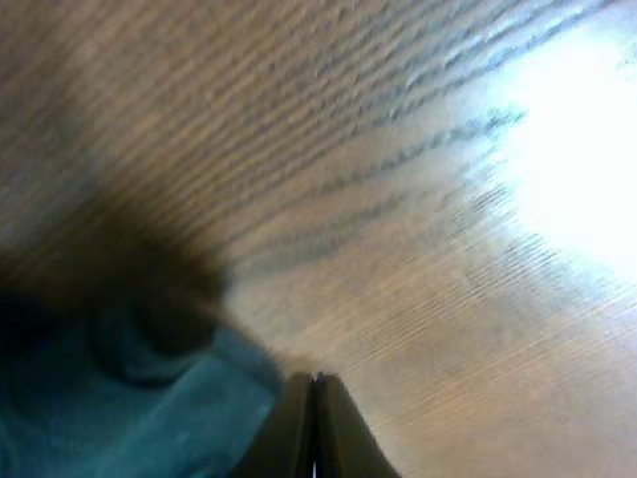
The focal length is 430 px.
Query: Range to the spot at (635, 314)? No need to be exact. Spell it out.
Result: One hundred thirty-four millimetres
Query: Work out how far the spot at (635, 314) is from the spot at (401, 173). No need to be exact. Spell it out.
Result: Ninety-four millimetres
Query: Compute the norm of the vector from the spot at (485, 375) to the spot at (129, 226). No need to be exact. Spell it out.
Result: One hundred eighteen millimetres
